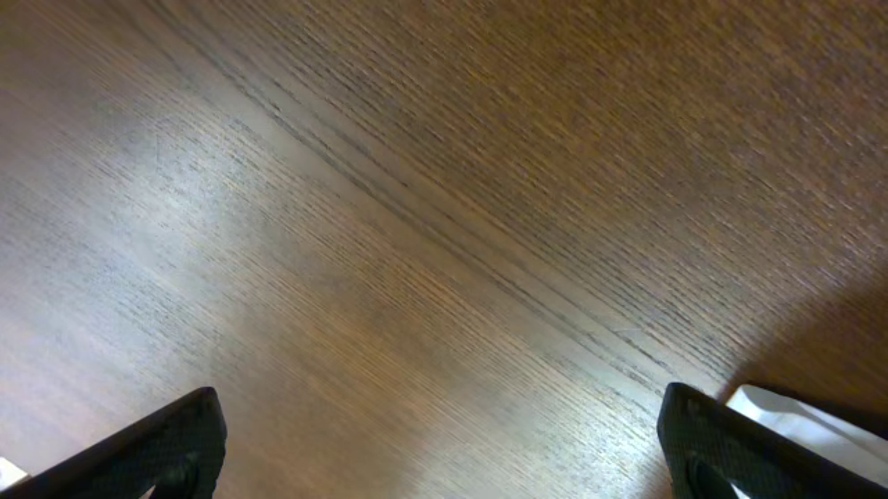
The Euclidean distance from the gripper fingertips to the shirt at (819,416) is fourteen centimetres.
